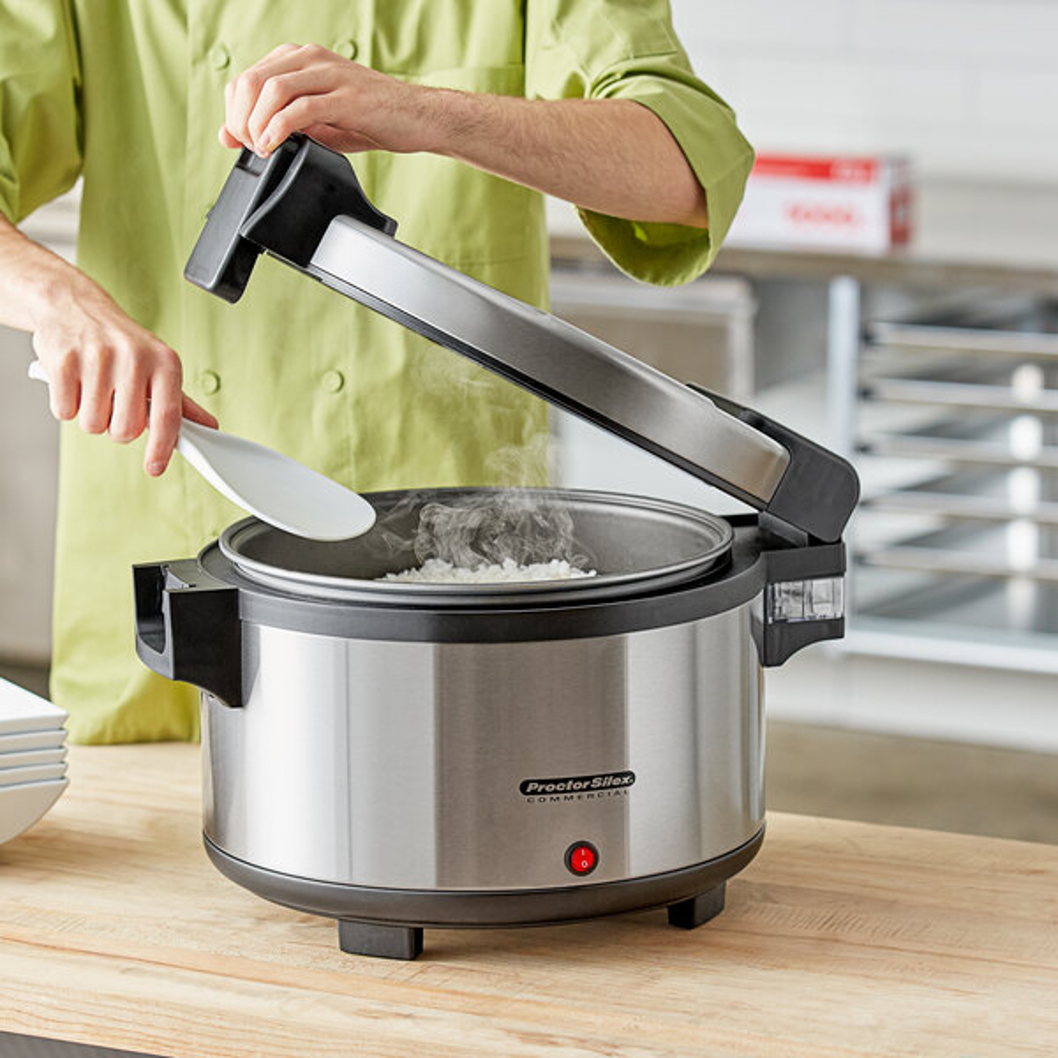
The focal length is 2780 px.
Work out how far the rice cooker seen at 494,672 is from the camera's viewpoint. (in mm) Roughly 1720 millimetres.
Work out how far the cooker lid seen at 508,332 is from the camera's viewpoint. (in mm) Roughly 1719 millimetres.
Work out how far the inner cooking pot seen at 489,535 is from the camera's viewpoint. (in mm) Roughly 2015 millimetres.
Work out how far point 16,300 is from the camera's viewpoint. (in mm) Roughly 1975 millimetres.
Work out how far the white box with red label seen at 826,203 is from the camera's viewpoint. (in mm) Roughly 4017 millimetres.
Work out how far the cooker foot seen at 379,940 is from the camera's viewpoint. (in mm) Roughly 1797 millimetres.
